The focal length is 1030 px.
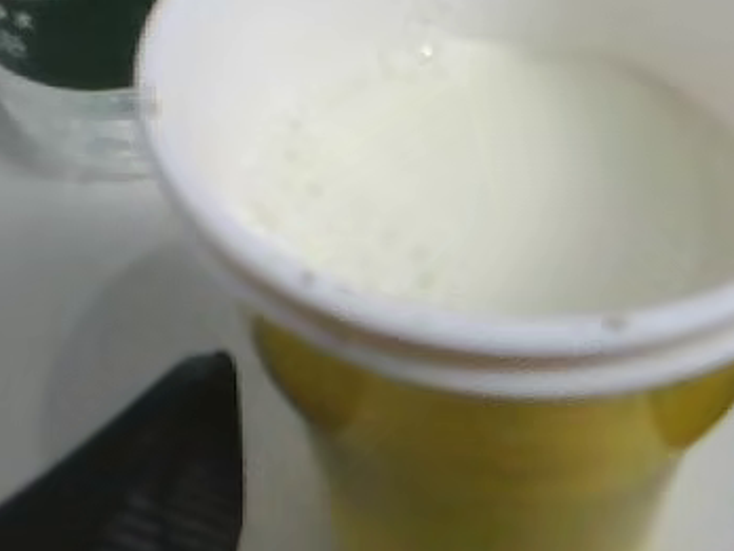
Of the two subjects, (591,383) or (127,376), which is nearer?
(591,383)

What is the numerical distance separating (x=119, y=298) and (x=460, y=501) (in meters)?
0.097

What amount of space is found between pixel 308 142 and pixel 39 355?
8.4cm

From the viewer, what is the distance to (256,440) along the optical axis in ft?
0.532

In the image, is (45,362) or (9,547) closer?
(9,547)

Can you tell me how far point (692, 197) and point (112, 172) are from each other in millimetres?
123

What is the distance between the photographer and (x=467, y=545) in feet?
0.365

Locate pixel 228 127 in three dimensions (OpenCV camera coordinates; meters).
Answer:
(-0.013, -0.014, 0.100)

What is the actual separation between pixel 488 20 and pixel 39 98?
9.8 centimetres

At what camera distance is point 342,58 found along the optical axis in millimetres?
114

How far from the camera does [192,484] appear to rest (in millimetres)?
107

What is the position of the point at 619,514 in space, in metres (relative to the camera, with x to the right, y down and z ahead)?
(0.027, 0.025, 0.112)

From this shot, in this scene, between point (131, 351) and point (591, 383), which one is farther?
point (131, 351)

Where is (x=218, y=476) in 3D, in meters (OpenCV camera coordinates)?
(-0.015, 0.021, 0.115)

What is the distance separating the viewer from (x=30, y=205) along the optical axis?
0.197 meters

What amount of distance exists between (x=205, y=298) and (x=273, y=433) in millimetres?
30

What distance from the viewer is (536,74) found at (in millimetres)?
116

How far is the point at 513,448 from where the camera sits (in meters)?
0.088

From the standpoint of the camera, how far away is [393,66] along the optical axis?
0.117 m

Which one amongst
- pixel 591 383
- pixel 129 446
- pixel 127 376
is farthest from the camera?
pixel 127 376

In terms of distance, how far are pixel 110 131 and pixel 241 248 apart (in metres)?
0.115

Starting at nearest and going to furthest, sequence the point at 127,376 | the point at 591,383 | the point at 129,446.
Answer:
the point at 591,383
the point at 129,446
the point at 127,376

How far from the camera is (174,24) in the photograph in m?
0.097
